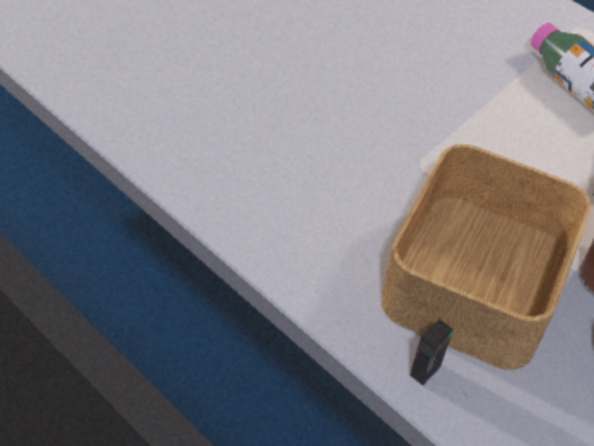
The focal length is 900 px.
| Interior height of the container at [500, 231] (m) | 0.063 |
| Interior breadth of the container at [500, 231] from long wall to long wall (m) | 0.118 |
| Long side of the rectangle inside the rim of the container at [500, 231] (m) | 0.139 |
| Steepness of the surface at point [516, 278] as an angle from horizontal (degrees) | 0 |
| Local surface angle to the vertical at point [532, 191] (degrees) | 0 |
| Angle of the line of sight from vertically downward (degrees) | 39 |
